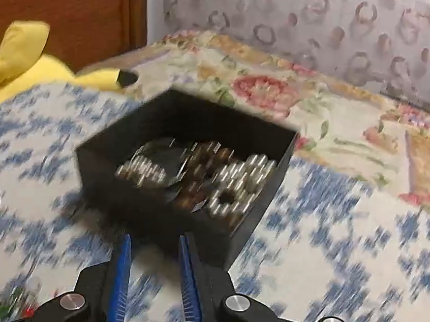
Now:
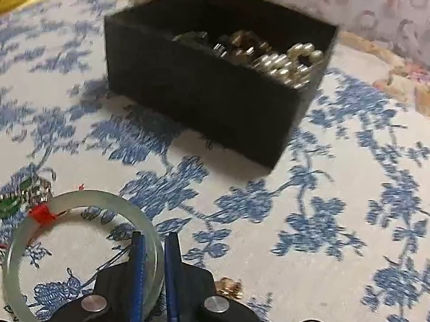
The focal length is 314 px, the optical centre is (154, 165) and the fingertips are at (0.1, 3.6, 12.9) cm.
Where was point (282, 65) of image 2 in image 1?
[237, 179]
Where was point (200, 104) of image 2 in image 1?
[156, 227]
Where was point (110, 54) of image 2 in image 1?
[83, 176]
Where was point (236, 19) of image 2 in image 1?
[203, 124]
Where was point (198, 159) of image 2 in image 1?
[155, 274]
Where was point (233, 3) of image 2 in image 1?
[201, 108]
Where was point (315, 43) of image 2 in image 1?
[270, 152]
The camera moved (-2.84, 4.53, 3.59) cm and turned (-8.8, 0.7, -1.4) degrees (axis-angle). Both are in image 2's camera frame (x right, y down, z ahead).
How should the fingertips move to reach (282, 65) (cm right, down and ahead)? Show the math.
In image 1: (237, 179)
Lens distortion: too large to triangulate
Estimated depth ≈ 20.1 cm
Right of the camera ≈ 9.0 cm
Down from the camera ≈ -7.1 cm
From the fingertips = (right, down, depth) − fingertips = (9.0, -7.1, 20.1) − (0.1, 3.6, 12.9) = (8.9, -10.7, 7.2) cm
Between the fingers? no
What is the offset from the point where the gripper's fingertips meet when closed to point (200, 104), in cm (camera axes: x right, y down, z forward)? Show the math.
In image 1: (156, 227)
Lens distortion: small
With the camera's turn undone = (156, 227) rotated by (8.8, -0.7, 1.4) degrees = (151, 178)
Shift in y = 178 − 104 = 74 px
Pixels from centre = 178 − 165 = 13 px
Depth = (focal length × move down − pixels from centre × move ahead) / shift = (314 × 4.53 − 13 × 3.59) / 74 = (1422.42 − 46.67) / 74 = 1375.75 / 74 = 18.6 cm
Right of the camera = (x − centre x) × depth / focal length = (200 − 154) × 18.6 / 314 = 2.7 cm
Down from the camera = (y − centre y) × depth / focal length = (104 − 165) × 18.6 / 314 = -3.6 cm
From the fingertips = (right, down, depth) − fingertips = (2.7, -3.6, 18.6) − (0.1, 3.6, 12.9) = (2.6, -7.2, 5.7) cm
Between the fingers? no
